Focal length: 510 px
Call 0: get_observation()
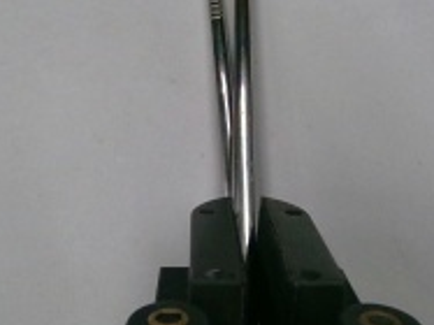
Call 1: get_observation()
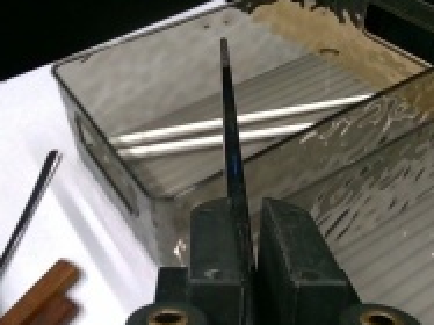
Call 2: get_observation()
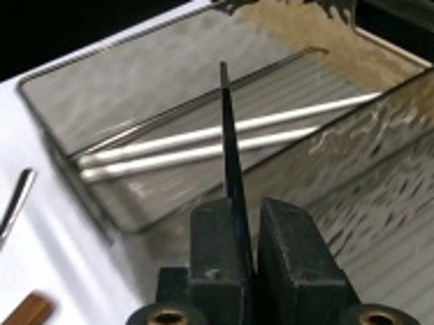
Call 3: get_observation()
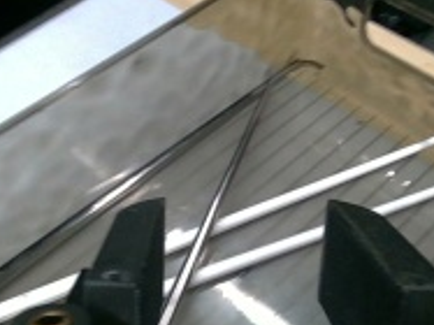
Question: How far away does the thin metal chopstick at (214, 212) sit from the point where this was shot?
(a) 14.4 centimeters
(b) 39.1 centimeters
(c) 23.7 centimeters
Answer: c

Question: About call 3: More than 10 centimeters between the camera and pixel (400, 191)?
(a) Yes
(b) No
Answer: a

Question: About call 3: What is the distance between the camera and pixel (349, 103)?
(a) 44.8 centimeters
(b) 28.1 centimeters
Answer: b

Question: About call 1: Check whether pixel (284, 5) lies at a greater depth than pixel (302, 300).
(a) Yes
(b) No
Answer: a

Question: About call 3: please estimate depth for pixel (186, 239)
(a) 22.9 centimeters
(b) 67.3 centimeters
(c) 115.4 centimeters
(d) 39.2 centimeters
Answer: a

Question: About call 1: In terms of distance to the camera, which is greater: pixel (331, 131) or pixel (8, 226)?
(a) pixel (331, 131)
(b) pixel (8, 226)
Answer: b

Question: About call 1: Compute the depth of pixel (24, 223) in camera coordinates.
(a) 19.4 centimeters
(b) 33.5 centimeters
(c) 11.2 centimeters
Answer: b

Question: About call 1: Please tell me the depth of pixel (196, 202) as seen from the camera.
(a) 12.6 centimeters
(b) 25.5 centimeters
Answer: b

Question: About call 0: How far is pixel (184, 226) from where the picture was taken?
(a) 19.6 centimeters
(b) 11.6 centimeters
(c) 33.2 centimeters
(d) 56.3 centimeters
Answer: b

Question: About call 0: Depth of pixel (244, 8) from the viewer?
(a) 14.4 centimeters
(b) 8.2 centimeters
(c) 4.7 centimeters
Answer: a

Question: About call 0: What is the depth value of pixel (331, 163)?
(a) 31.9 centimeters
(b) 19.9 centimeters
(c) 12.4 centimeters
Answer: c

